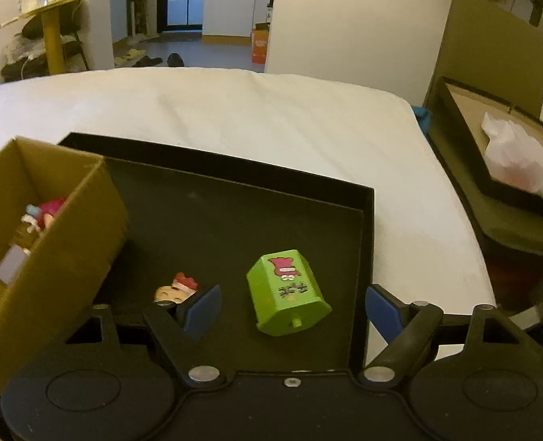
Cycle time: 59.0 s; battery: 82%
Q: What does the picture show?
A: A robot gripper is over a dark surface with a green toy and a small figure on it, beside a cardboard box and white cloth.
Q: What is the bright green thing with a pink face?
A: A green toy
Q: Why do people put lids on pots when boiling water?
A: A lid traps heat, so the water boils faster.
Q: distance camera the green box toy seen at (x=288, y=292)
[metres] Round it. Reply in plain English.
A: The green box toy seen at (x=288, y=292) lies at roughly 0.20 m from the camera.
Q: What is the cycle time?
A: 59.0 s
Q: Tell me the distance from the viewpoint to the point at (x=476, y=20). [metres] Round it. Reply in plain English.
A: Seen from the camera, the point at (x=476, y=20) lies at a depth of 0.47 m.
Q: Tell me the distance between the camera and the white bag seen at (x=520, y=156). [metres] Round it. Reply in plain English.
A: Along the camera's viewing axis, the white bag seen at (x=520, y=156) is 0.36 m out.
Q: What's the distance to the point at (x=159, y=212) from the camera position? [metres] Round it. Reply in plain English.
A: The point at (x=159, y=212) sits 0.29 m from the camera.
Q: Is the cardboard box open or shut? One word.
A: Open
